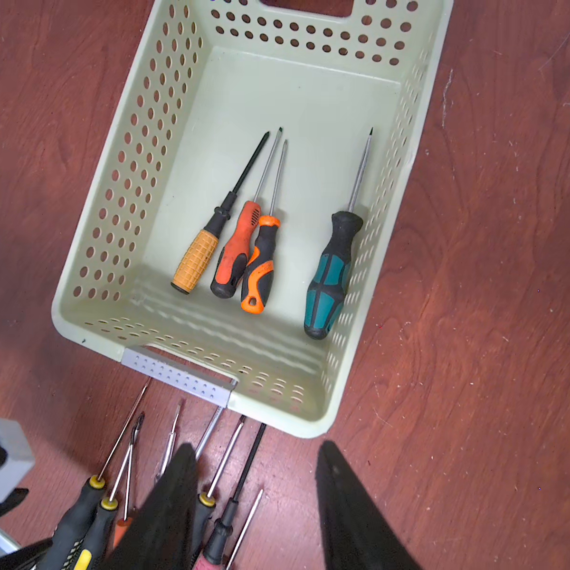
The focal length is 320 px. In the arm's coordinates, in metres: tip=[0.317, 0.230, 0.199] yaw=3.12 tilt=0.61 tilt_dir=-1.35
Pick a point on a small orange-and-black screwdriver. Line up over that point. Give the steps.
Small orange-and-black screwdriver: at (235, 254)
Where the gripper would land: (290, 367)
Error right in the picture ≈ -0.045 m
Error up in the picture ≈ 0.092 m
Picture right, in the arm's axes = (cos(yaw), sin(yaw)) = (cos(3.12), sin(3.12)) = (-1.000, 0.022)
Picture up, in the arm's axes = (-sin(yaw), cos(yaw)) = (-0.022, -1.000)
Move = error right · picture right + error up · picture up = -0.045 · (-1.000, 0.022) + 0.092 · (-0.022, -1.000) = (0.043, -0.093) m
Goal = tip + move = (0.317, 0.230) + (0.043, -0.093) = (0.360, 0.137) m
Length of the move = √(0.043² + (-0.093)²) = 0.102 m
Already lined up (within 0.02 m)? 0.102 ≥ 0.02, so no
